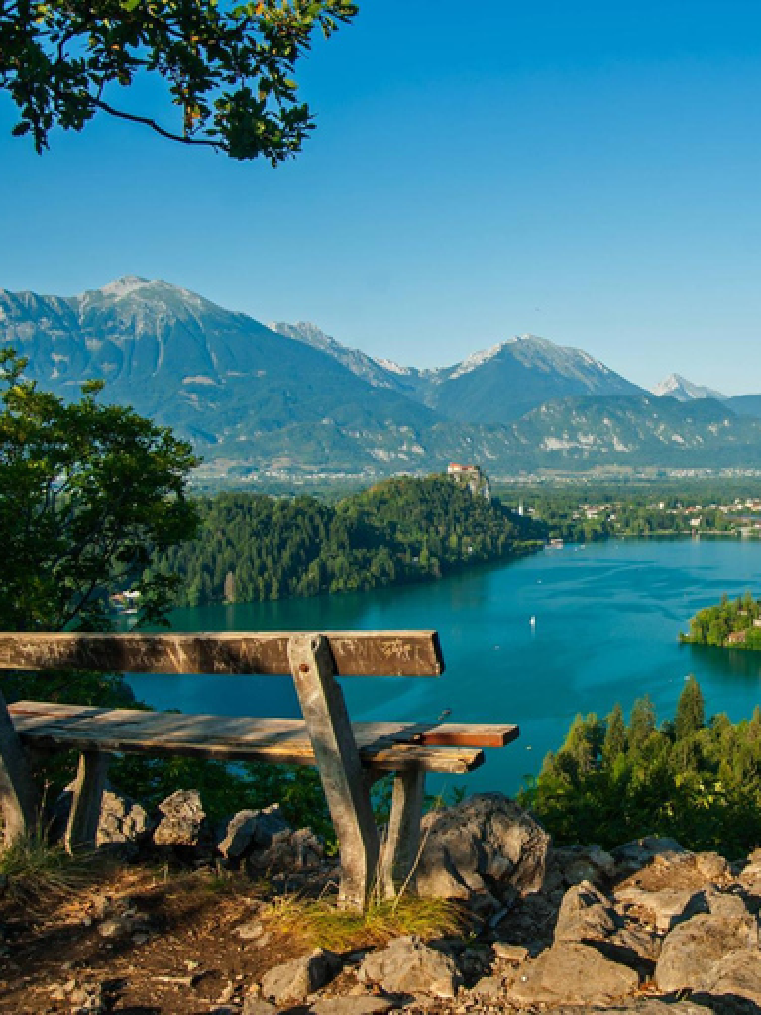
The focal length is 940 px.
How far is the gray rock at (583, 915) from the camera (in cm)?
334.4
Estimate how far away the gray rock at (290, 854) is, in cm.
443.8
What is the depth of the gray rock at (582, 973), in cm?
283.2
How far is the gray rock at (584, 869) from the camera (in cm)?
456.2
